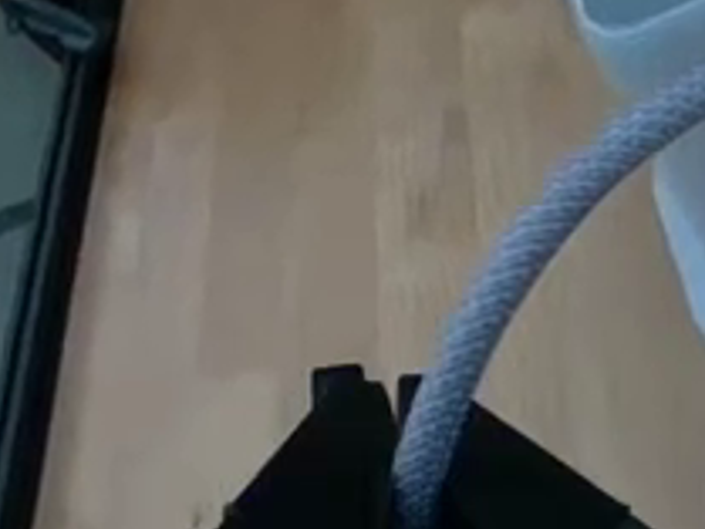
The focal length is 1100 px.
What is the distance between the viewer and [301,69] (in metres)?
0.533

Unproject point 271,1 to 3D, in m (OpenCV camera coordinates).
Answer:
(-0.044, -0.140, 0.576)

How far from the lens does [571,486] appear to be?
0.263 ft

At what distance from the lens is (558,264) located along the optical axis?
0.402 m

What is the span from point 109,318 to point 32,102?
2033mm

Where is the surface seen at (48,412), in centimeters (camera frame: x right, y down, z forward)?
(-14.1, 6.8, 49.9)

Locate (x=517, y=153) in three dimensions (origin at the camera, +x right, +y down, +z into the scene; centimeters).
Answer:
(6.4, -4.4, 43.6)

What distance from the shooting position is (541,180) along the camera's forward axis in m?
0.424

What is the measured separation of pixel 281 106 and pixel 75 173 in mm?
126

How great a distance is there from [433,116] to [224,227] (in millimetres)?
110

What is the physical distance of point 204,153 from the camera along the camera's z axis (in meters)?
0.541

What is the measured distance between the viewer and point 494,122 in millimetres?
451

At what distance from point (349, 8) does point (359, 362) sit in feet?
0.653

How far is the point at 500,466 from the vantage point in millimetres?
83

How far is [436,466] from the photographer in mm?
86

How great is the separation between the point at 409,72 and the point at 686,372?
0.200 metres

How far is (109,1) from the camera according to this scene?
648 millimetres
